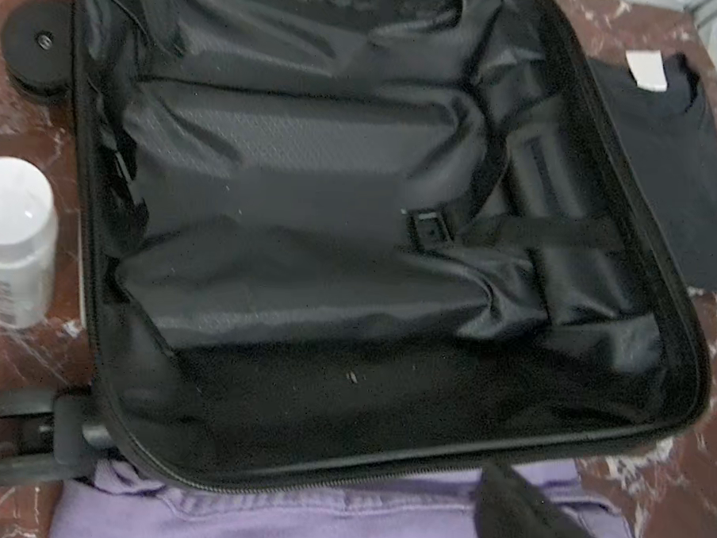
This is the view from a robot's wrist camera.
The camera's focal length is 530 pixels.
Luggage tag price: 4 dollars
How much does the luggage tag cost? 4 dollars
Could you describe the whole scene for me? An open black suitcase with a dark, wrinkled lining and a buckled strap lies on a reddish-brown marbled surface. A white bottle stands to its left, and folded purple fabric lies along the bottom edge. A dark piece of fabric with a white tag is at the upper right.
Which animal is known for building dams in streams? The beaver
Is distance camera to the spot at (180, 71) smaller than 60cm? yes
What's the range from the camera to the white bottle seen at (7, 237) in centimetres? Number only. 17.8
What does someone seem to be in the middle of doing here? It looks like a suitcase is being packed or unpacked.
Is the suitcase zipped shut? No, it is lying open.
